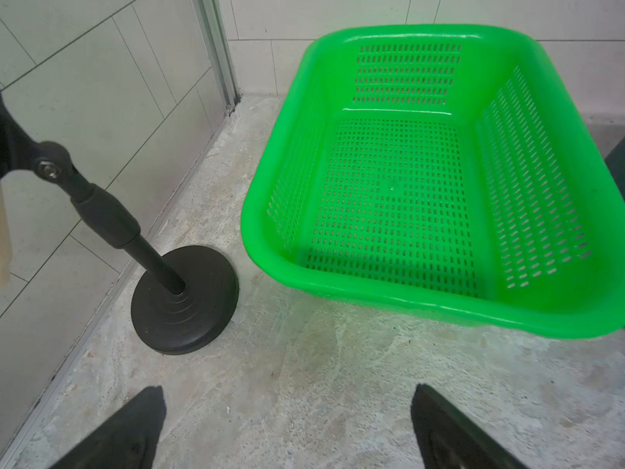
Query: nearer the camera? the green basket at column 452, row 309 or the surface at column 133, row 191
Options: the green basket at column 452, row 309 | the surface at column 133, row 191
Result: the green basket at column 452, row 309
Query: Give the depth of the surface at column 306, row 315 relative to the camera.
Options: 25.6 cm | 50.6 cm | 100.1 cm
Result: 25.6 cm
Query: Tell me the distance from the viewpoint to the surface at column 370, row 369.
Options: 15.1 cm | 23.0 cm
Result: 23.0 cm
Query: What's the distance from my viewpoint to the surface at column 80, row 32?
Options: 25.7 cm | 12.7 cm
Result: 25.7 cm
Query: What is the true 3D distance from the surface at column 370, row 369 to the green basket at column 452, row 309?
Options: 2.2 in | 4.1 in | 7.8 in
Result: 4.1 in
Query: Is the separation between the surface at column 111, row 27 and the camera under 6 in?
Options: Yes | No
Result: No
